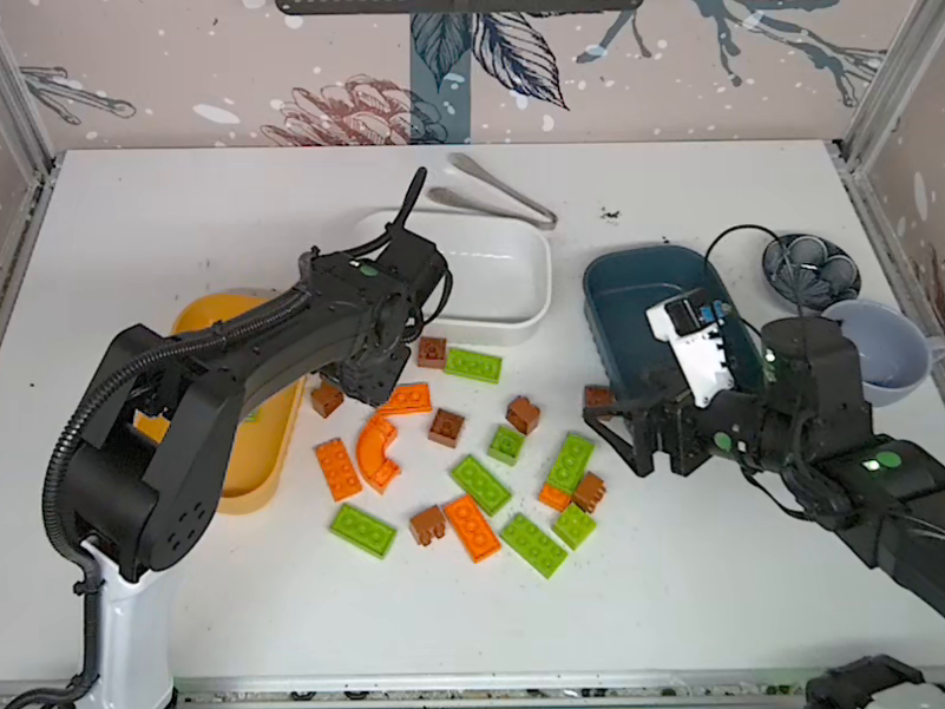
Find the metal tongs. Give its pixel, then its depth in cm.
(485, 190), 121.4 cm
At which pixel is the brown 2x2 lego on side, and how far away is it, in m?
(520, 414), 0.951 m
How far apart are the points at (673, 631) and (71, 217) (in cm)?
90.1
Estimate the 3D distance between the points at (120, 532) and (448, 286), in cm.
40.2
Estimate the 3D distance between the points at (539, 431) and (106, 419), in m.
0.557
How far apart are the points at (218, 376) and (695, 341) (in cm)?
41.2
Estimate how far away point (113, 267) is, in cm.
112.6
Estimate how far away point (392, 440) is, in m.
0.952
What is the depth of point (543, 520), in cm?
89.1
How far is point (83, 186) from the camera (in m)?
1.232
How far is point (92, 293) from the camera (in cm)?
109.5
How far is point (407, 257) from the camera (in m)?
0.794
